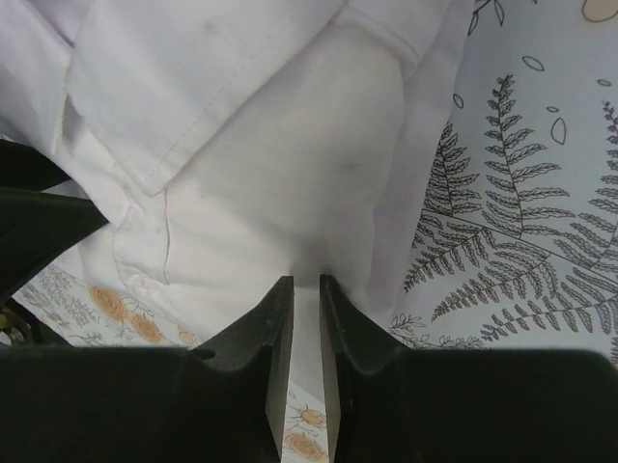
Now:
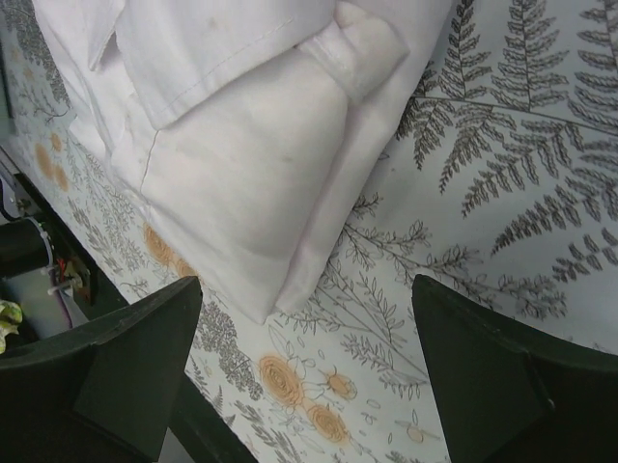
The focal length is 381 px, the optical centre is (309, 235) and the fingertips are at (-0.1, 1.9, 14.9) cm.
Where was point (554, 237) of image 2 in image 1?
[480, 309]
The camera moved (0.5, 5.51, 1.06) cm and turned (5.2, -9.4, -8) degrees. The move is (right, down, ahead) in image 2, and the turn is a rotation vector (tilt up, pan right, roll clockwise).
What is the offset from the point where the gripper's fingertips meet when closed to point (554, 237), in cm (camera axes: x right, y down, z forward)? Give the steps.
Same point in image 1: (480, 309)
Lens distortion: small
Without the rotation = (480, 309) rotated by (-5.2, 9.4, 8) degrees = (551, 385)
Parallax in y = 385 - 237 = 148 px
Pixels from centre = 385 - 235 = 150 px
Depth = (focal length × move down - pixels from centre × move ahead) / parallax = (381 × 5.51 - 150 × 1.06) / 148 = (2099.31 - 159) / 148 = 1940.31 / 148 = 13.1 cm
Right of the camera ≈ 8.6 cm
Down from the camera ≈ 0.1 cm
From the fingertips = (right, down, depth) - fingertips = (8.6, 0.1, 13.1) - (-0.1, 1.9, 14.9) = (8.7, -1.8, -1.8) cm
Between the fingers? no
